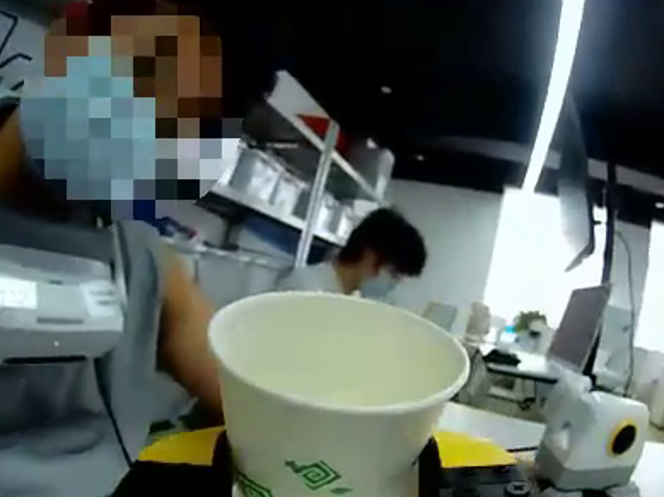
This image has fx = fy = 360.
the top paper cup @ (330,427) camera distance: 0.07 m
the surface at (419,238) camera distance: 1.11 m
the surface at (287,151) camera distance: 2.68 m
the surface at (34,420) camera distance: 0.21 m
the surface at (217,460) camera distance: 0.08 m
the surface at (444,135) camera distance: 4.00 m
